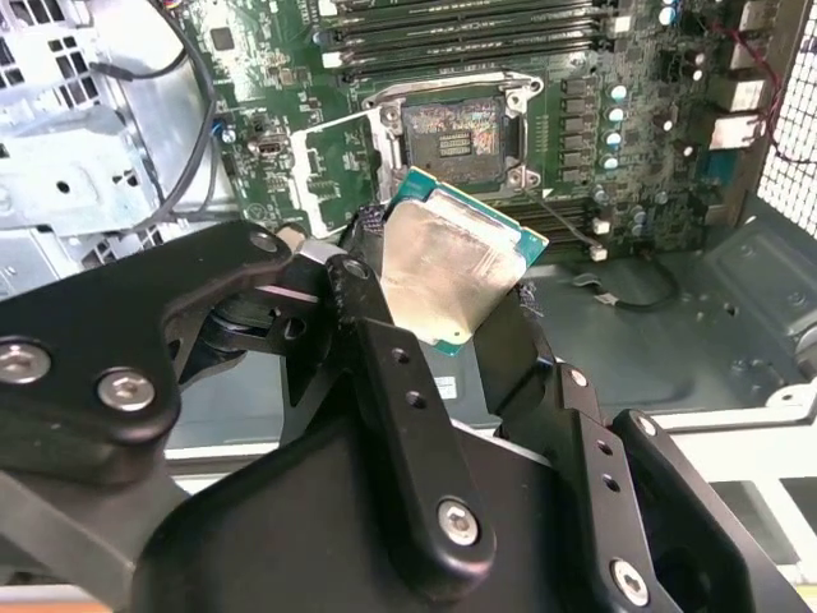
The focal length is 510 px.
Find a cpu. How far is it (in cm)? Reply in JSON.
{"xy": [451, 264], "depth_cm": 14.2}
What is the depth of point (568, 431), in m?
0.096
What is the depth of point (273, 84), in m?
0.286
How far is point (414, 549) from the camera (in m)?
0.058
